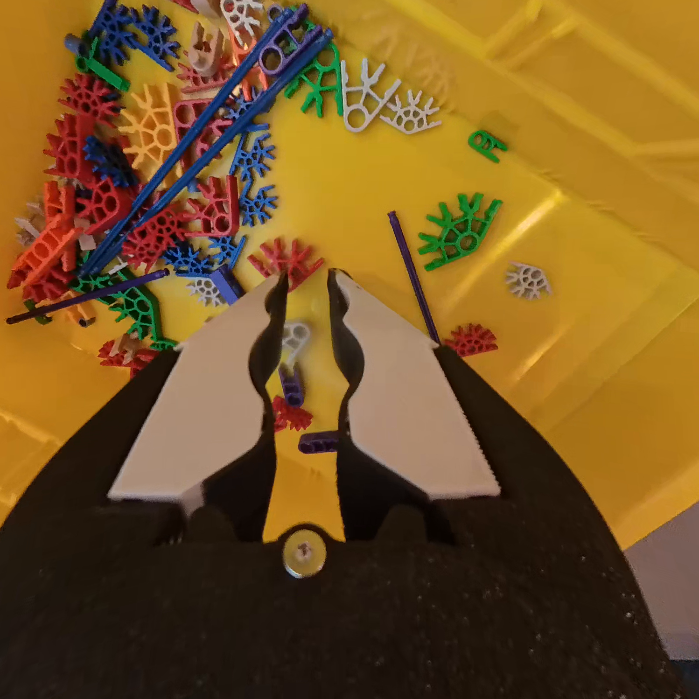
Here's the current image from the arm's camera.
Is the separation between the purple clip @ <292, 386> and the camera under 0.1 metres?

No.

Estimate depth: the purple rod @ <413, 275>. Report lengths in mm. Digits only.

159

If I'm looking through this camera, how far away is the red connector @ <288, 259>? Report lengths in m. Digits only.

0.158

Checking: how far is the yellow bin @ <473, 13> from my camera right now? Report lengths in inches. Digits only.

3.1

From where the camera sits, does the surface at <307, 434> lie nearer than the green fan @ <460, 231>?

No.

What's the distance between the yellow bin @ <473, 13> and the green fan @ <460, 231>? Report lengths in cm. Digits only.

8.1

